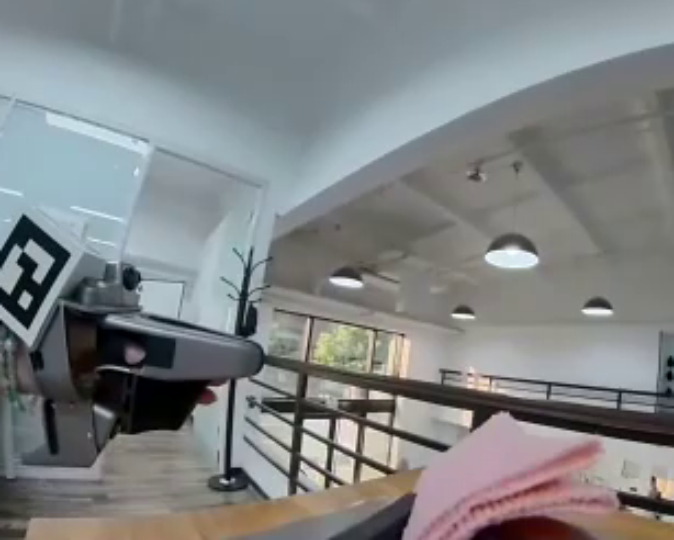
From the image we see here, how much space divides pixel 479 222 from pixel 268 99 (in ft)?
11.306

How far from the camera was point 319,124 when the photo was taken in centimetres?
290.4

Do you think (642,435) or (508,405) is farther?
(508,405)

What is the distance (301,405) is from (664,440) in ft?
6.271

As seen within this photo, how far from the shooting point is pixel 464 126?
4.584ft

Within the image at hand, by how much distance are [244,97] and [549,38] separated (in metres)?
2.464

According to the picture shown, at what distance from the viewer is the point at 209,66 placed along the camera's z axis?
8.408 ft

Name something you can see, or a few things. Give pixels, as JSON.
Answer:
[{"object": "cloth", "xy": [470, 477]}]

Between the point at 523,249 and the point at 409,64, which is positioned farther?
the point at 523,249

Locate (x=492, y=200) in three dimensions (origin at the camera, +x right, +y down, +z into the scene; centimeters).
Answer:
(208.0, -102.5, 428.4)

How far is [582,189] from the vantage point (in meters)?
3.523

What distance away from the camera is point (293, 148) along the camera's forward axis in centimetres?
299.8

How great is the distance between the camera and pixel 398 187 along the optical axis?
14.706 feet

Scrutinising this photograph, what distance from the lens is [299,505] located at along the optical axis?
0.536m

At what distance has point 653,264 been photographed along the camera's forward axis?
3.933 m

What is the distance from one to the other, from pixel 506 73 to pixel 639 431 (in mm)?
1407

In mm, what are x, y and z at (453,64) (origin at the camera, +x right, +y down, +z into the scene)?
(524, -1068, 1550)

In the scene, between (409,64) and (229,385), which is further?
(229,385)
